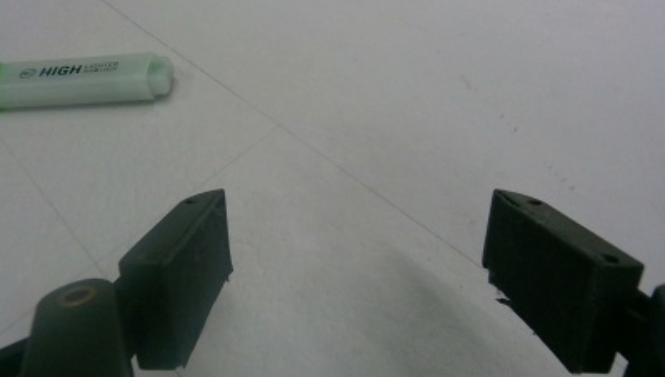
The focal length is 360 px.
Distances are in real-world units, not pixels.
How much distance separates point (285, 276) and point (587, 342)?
0.088 m

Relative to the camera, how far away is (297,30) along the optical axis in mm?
212

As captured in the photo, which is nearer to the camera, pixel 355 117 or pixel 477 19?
pixel 355 117

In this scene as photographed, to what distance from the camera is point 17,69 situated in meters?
0.170

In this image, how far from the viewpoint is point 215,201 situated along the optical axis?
88 mm

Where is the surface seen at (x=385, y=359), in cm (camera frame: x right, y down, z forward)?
(1.7, 5.4, 11.3)

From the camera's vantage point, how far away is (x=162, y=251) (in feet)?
0.215

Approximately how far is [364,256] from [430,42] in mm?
138

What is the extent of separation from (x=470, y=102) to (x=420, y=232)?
80 millimetres

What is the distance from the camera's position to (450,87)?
18.6cm

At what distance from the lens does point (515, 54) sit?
0.663 feet

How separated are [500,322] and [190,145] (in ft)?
0.465

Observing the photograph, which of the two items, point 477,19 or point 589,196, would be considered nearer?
point 589,196

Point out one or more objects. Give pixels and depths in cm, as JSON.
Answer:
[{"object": "highlighter", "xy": [72, 80], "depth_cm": 16.6}]

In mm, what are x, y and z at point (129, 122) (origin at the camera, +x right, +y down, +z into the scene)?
(-97, -31, 170)

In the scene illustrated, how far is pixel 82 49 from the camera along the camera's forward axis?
0.664ft

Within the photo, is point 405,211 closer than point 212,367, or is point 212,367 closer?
point 212,367

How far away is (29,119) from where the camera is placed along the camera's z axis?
0.171m
